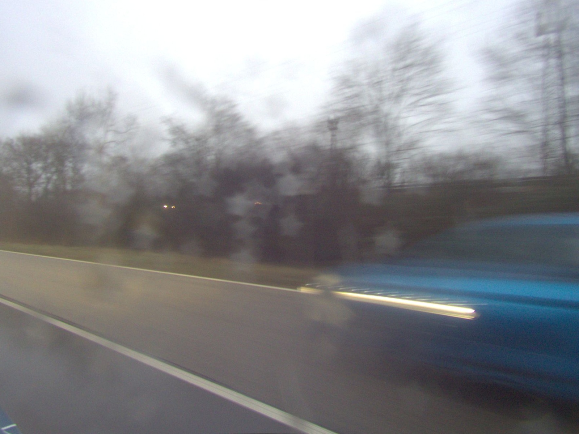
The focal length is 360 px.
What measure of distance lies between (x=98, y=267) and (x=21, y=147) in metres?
42.8

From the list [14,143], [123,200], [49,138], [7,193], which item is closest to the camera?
[123,200]

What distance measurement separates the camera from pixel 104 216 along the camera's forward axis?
23517mm

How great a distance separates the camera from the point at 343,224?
13154mm

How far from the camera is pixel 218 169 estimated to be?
1754cm

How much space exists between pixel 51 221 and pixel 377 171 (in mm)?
26625

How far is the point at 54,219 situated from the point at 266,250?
22.5m

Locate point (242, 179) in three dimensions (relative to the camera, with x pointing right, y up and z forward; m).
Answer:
(-2.11, 1.63, 16.06)

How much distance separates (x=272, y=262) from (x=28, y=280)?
810 centimetres

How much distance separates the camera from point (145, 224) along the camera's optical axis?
21.0m

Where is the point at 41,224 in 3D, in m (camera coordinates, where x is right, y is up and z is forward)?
(-21.17, -0.58, 29.41)

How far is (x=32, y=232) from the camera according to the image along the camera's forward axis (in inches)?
1145

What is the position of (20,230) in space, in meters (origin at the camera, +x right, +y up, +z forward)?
(-24.18, -1.21, 30.96)

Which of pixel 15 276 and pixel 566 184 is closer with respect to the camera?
pixel 15 276

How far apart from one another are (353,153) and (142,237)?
1288cm

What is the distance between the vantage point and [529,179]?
1090 cm

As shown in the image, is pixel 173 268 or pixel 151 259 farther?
pixel 151 259

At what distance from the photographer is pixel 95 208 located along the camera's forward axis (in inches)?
946

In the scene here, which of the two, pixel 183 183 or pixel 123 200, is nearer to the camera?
pixel 183 183

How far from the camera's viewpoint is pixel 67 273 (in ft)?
33.0

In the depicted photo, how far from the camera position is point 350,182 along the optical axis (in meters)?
12.6

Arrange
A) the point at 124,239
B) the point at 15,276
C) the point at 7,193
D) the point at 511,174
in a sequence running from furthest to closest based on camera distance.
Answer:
the point at 7,193, the point at 124,239, the point at 511,174, the point at 15,276

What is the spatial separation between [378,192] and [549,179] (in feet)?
16.6
